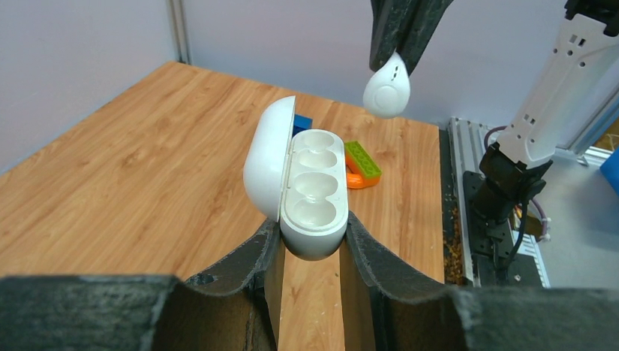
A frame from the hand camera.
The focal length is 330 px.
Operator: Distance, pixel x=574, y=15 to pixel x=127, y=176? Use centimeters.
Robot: 65.1
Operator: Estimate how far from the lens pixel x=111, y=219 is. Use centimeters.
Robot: 48.4
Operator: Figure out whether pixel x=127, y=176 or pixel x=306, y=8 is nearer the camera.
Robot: pixel x=127, y=176
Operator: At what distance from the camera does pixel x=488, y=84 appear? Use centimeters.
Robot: 73.6
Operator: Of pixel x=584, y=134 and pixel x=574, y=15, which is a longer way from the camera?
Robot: pixel x=584, y=134
